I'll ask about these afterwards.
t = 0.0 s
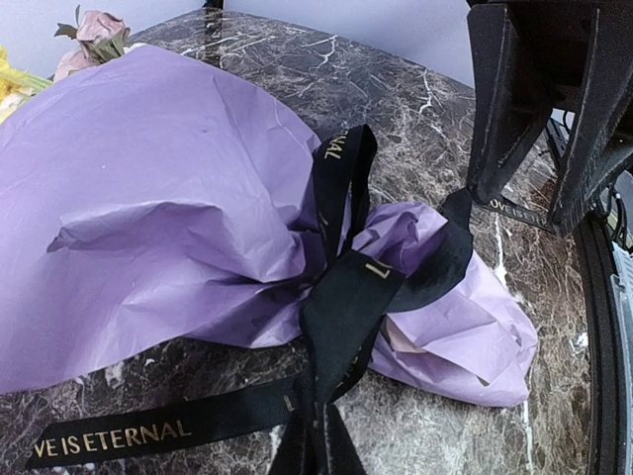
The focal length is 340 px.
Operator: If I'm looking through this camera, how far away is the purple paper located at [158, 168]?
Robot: 11.6cm
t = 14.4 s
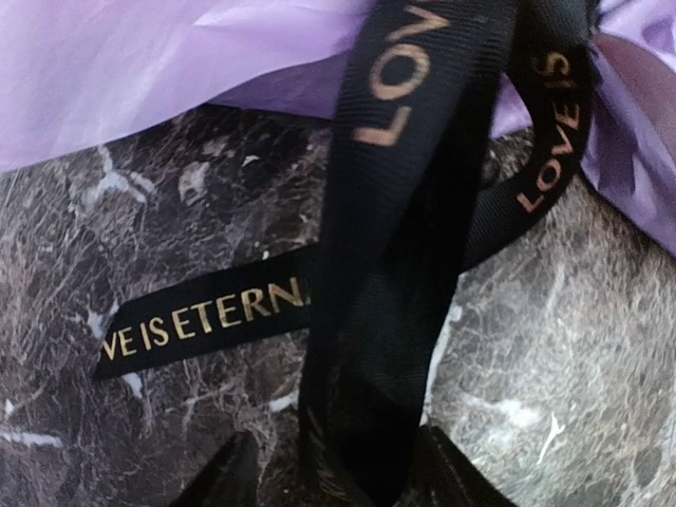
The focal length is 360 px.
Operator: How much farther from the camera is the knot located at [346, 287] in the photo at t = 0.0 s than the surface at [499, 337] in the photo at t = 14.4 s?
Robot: 2.5cm
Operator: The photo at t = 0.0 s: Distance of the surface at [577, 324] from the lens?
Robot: 23.4cm
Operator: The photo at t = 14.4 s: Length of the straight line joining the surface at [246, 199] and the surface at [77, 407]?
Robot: 10.7cm
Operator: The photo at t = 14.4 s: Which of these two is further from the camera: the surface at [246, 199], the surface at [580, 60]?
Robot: the surface at [246, 199]
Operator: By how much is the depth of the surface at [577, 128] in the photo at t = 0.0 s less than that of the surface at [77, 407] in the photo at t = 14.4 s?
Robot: 3.3cm
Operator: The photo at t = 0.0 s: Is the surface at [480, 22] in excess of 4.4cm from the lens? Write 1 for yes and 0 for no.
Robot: 1
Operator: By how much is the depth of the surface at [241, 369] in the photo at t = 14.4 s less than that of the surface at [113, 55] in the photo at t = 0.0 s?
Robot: 11.6cm
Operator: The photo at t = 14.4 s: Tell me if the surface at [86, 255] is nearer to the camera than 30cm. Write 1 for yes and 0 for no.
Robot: 1
